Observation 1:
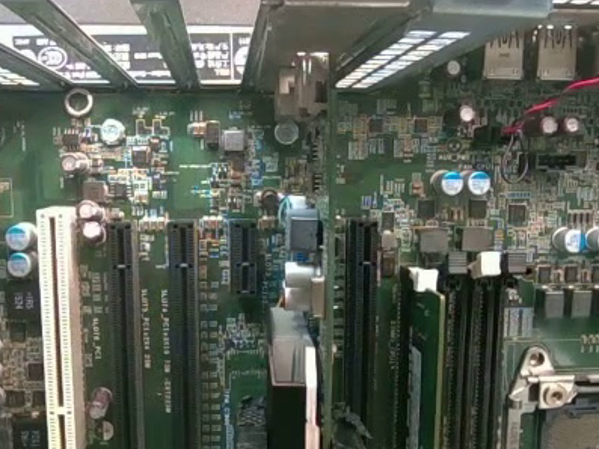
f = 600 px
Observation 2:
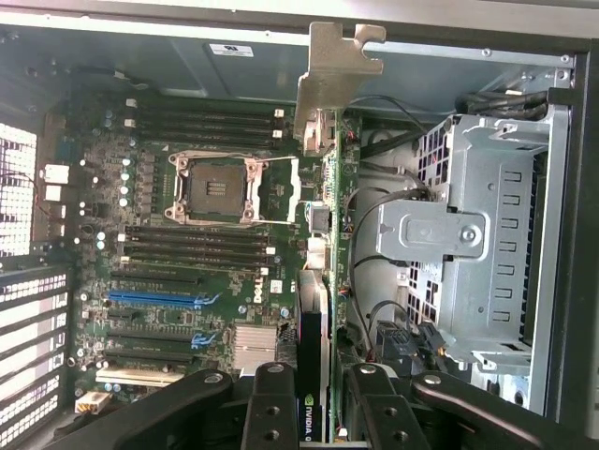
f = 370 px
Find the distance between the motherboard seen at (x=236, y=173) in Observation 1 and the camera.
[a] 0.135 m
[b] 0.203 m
b
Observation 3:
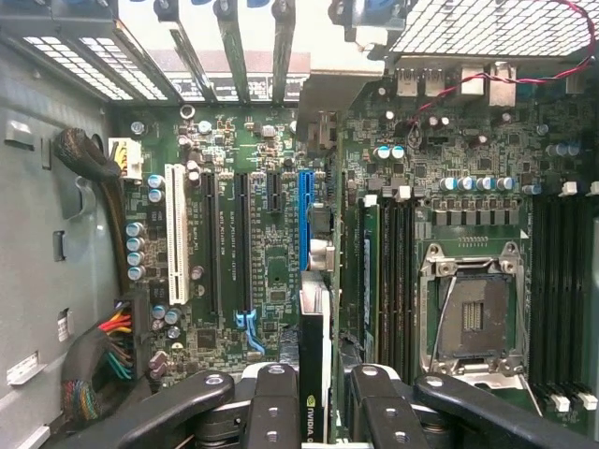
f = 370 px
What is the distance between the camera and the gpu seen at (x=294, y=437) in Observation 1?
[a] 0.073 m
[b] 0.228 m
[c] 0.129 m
c
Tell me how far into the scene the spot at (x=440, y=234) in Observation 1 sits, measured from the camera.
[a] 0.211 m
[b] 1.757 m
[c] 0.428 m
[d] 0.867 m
a
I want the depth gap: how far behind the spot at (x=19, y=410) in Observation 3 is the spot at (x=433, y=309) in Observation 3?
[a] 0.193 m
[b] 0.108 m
b
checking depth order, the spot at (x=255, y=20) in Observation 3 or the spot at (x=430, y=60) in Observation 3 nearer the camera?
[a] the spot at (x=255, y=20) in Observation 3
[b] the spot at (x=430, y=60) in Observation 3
a
